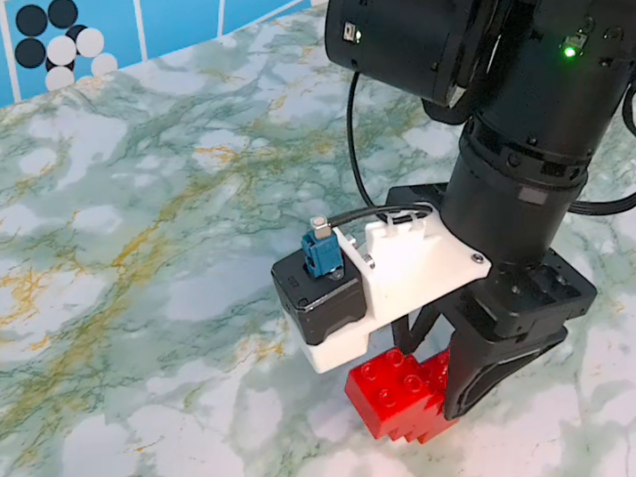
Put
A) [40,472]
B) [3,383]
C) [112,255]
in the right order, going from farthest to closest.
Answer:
1. [112,255]
2. [3,383]
3. [40,472]

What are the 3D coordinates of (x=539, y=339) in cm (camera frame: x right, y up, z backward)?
(10.7, -4.6, -27.9)

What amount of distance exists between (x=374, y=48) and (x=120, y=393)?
9.41 inches

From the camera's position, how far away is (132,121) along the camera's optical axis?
0.520 meters

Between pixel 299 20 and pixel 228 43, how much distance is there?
0.289ft

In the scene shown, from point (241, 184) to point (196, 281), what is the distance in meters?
0.099

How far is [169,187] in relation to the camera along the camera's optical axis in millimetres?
476

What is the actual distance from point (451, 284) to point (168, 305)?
0.697 feet

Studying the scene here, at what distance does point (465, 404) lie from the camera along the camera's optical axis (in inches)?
12.43

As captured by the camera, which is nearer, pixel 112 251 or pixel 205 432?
pixel 205 432

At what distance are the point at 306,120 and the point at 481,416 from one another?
0.292 meters

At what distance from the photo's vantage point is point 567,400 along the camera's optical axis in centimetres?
39.3

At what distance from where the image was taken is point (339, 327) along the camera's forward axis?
25.5cm

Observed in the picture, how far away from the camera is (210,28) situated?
0.633 metres

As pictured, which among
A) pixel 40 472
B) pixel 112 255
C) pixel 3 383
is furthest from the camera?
pixel 112 255

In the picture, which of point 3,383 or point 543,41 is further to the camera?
point 3,383

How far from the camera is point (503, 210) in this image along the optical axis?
26.7 centimetres

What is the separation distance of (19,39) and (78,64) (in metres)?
0.055

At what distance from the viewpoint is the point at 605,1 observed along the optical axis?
0.206 meters

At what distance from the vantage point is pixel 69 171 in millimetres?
474

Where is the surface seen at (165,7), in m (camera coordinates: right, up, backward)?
(-0.139, 0.198, -0.586)

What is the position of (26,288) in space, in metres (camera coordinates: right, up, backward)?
(-0.190, -0.032, -0.399)

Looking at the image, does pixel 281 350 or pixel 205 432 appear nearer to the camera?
pixel 205 432
